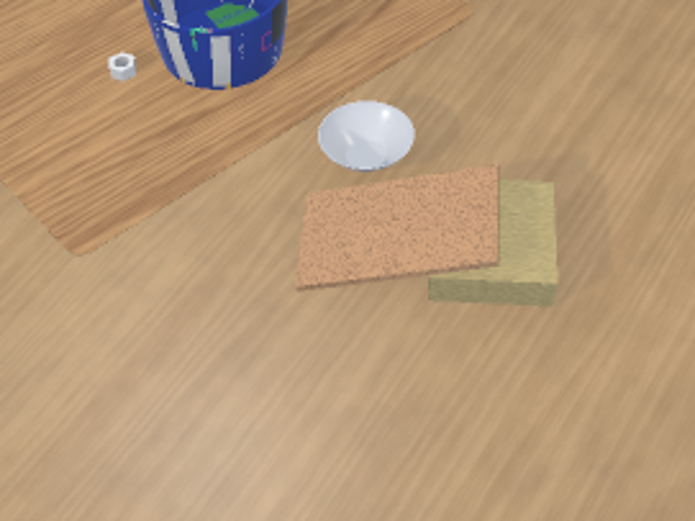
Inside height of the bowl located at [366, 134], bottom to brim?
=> 2.7 cm
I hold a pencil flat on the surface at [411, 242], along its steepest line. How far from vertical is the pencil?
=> 75°
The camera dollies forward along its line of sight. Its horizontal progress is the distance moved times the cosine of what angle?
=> 50°
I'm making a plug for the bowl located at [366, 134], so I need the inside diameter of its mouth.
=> 8.9 cm
